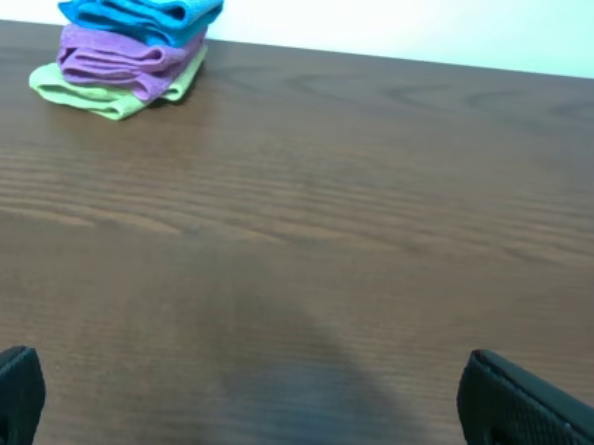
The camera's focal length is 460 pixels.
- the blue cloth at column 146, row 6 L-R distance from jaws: 0.09 meters left
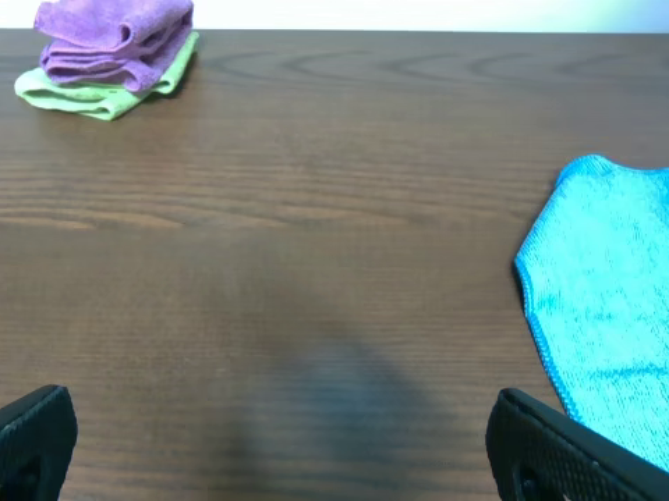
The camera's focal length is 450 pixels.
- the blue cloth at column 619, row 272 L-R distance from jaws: 0.23 meters right
